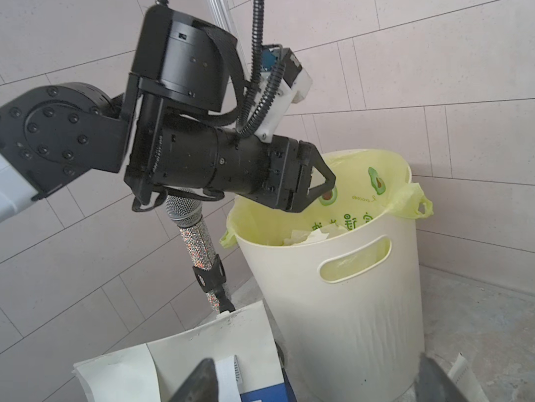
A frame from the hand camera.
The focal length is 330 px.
Q1. If we only count the gripper's forward direction, how far is the bin at column 343, row 331 from the fingertips?
1: 0.39m
2: 0.24m
3: 0.65m
A1. 2

Q2. how far left-right is the bin at column 343, row 331 relative to the hand
1: 0.03m right
2: 0.03m left
A2. 1

